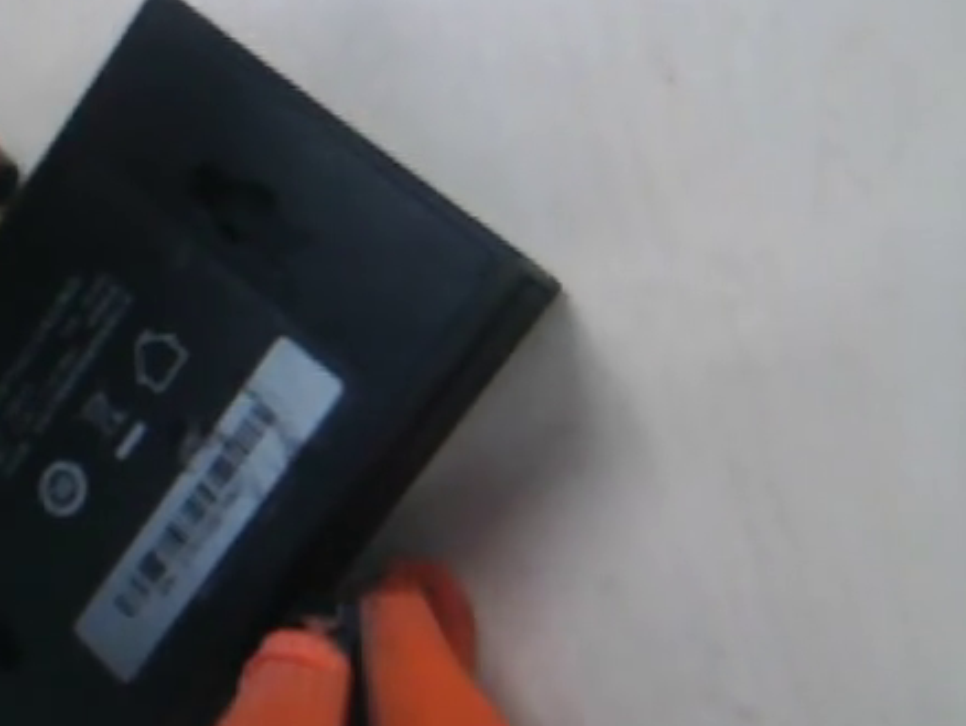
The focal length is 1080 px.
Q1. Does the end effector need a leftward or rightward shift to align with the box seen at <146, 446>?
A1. left

